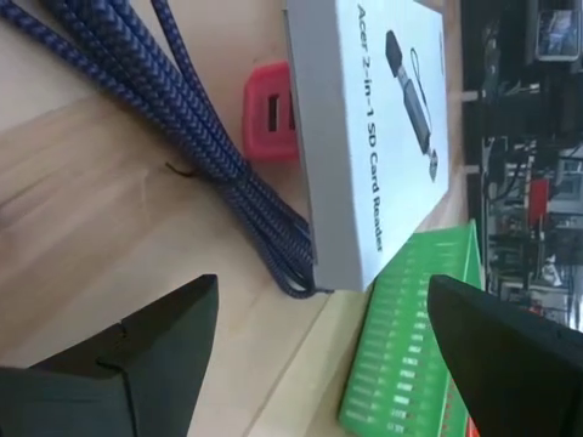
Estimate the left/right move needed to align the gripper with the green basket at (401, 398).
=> 0.049 metres to the right.
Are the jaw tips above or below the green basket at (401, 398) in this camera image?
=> Above.
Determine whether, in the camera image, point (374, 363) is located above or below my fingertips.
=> Below.
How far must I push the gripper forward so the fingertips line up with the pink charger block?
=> 0.040 metres.
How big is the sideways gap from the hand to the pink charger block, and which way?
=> 0.017 metres to the left.
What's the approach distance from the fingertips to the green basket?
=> 0.066 metres.
